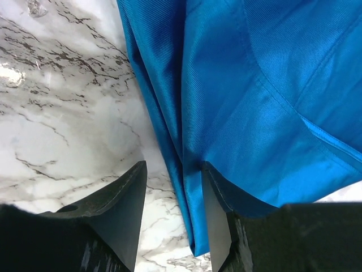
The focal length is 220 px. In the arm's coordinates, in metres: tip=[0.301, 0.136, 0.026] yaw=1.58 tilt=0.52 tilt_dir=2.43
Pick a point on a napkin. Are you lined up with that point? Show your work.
Napkin: pixel (243, 85)
Where the gripper would land: (170, 161)
Error right in the picture ~ 0.052 m
Error up in the picture ~ 0.048 m
Picture right, in the arm's axes = (cos(yaw), sin(yaw)) = (cos(1.58), sin(1.58)) = (-0.009, 1.000)
Picture up, in the arm's axes = (-sin(yaw), cos(yaw)) = (-1.000, -0.009)
Move = error right * picture right + error up * picture up = 0.052 * (-0.009, 1.000) + 0.048 * (-1.000, -0.009) = (-0.048, 0.052) m
New position = tip + move = (0.301, 0.136) + (-0.048, 0.052) = (0.253, 0.188) m
Length of the move = sqrt((-0.048)**2 + 0.052**2) = 0.071 m
Lined up (within 0.02 m)? 0.071 >= 0.02, so no
